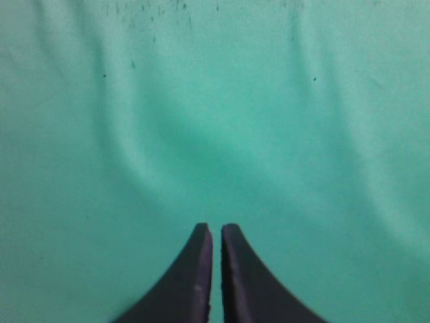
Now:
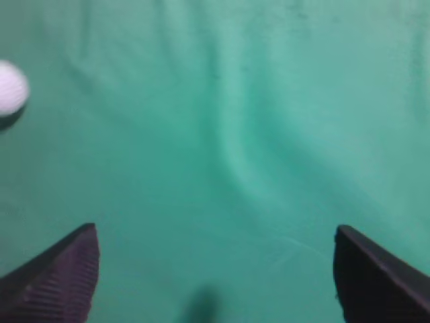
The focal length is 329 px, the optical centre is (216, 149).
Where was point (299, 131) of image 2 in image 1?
[194, 122]
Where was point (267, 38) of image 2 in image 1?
[152, 33]
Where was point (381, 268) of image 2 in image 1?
on the gripper
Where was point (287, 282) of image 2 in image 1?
hidden
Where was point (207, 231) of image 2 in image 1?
[115, 236]
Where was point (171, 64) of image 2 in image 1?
[57, 67]
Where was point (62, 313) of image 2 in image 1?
on the gripper
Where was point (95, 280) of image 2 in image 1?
on the gripper
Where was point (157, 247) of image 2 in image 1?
[64, 261]
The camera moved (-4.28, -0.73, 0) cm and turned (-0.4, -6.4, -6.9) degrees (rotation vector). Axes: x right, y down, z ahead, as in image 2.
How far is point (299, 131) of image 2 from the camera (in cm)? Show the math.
Same point in image 1: (194, 122)
Lens distortion: small
Corrected for the turn = (194, 122) rotated by (0.4, 6.4, 6.9) degrees = (234, 119)
Parallax in x = 234 − 299 = -65 px
Pixels from centre = 234 − 216 = 18 px
Depth = (focal length × move right − pixels from centre × move ahead) / parallax = (329 × (-4.28) − 18 × 0) / (-65) = (-1408.12 − 0) / (-65) = -1408.12 / (-65) = 21.7 cm
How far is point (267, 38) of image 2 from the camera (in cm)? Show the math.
Same point in image 1: (152, 33)
Lens distortion: small
Corrected for the turn = (152, 33) rotated by (0.4, 6.4, 6.9) degrees = (204, 27)
Parallax in x = 204 − 267 = -63 px
Pixels from centre = 204 − 216 = -12 px
Depth = (focal length × move right − pixels from centre × move ahead) / parallax = (329 × (-4.28) − (-12) × 0) / (-63) = (-1408.12 − 0) / (-63) = -1408.12 / (-63) = 22.4 cm
